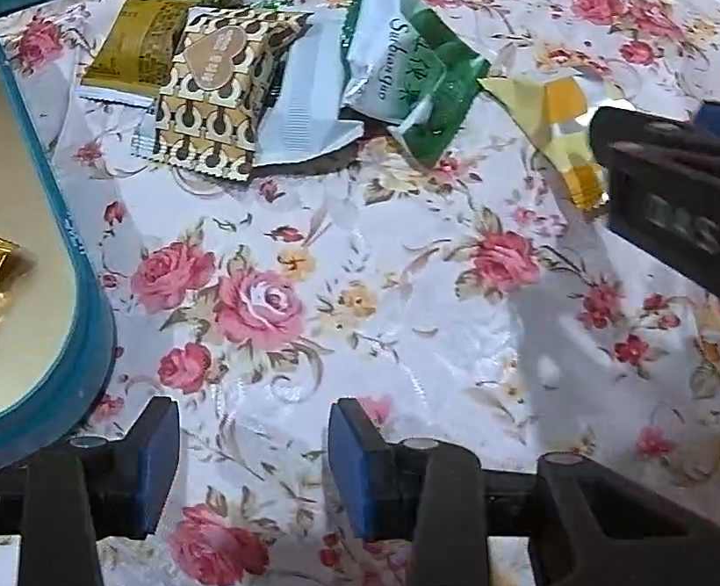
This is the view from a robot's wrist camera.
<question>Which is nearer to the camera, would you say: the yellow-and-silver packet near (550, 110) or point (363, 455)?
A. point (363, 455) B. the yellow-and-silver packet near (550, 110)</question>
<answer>A</answer>
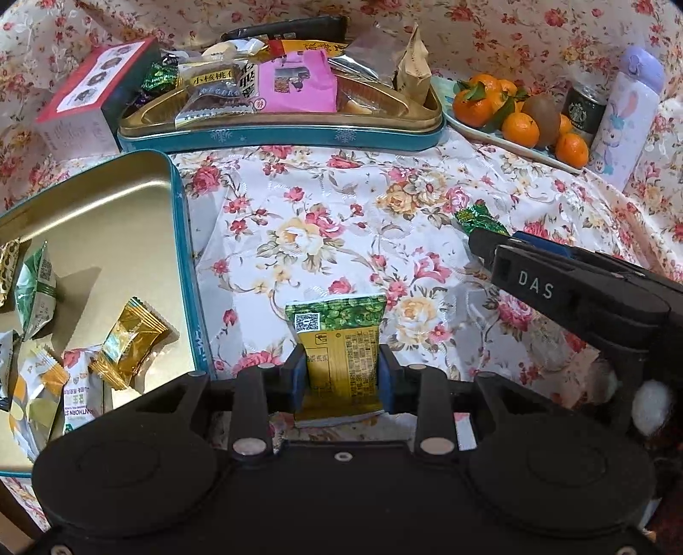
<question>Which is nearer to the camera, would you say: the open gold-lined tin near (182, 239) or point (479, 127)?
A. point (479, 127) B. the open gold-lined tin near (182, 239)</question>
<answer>B</answer>
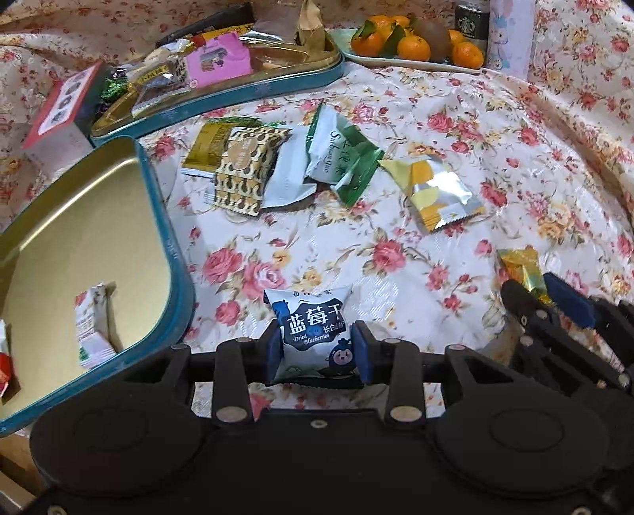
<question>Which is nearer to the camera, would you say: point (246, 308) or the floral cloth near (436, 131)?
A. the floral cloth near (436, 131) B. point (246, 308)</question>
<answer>B</answer>
